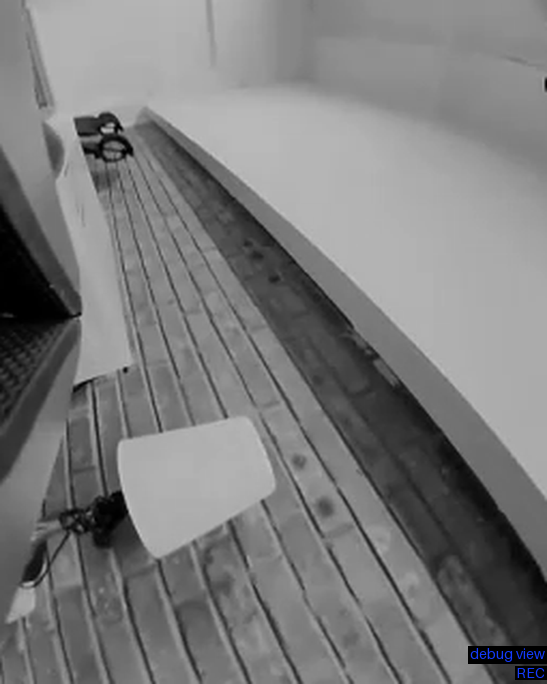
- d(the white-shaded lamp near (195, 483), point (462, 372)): 0.42 metres.
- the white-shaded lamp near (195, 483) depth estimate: 0.36 metres.
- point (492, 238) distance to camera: 0.75 metres.
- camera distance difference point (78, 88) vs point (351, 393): 1.26 metres.
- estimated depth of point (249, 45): 2.21 metres.
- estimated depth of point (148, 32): 1.82 metres.
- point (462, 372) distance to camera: 0.48 metres.
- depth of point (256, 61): 2.33 metres.
